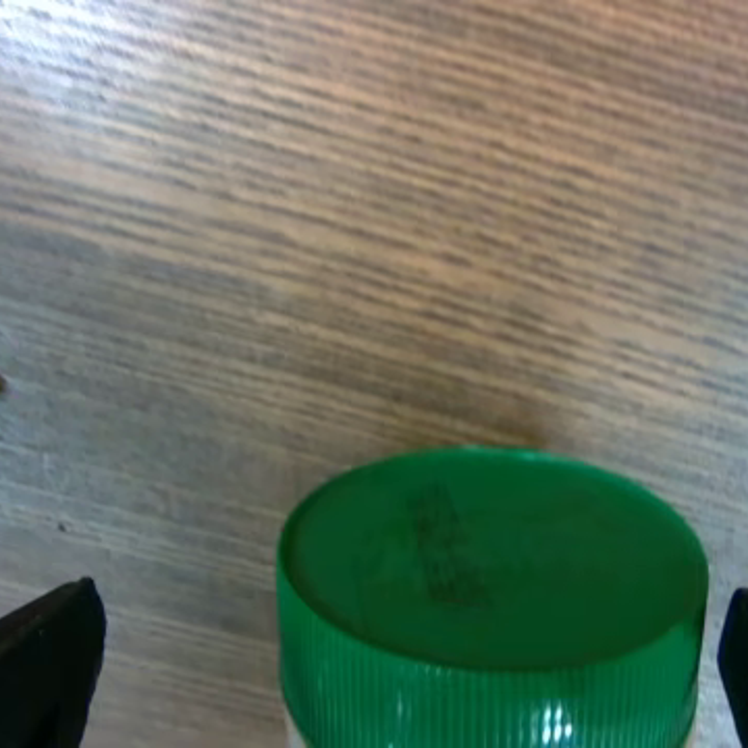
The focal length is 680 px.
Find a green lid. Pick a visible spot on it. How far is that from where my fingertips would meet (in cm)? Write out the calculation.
Where the fingertips would meet: pixel (410, 619), depth ≈ 9.5 cm
Green lid: pixel (493, 574), depth ≈ 9.4 cm
Forward = object depth - fingertip depth = 9.4 - 9.5 = -0.1 cm
Right of the fingertips ≈ 1.2 cm
Down from the fingertips ≈ -0.7 cm
Distance = √(forward² + right² + down²) = √((-0.1)² + 1.2² + (-0.7)²) = 1.4 cm
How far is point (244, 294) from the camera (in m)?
0.131
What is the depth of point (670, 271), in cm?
12.9
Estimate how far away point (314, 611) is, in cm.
8.8
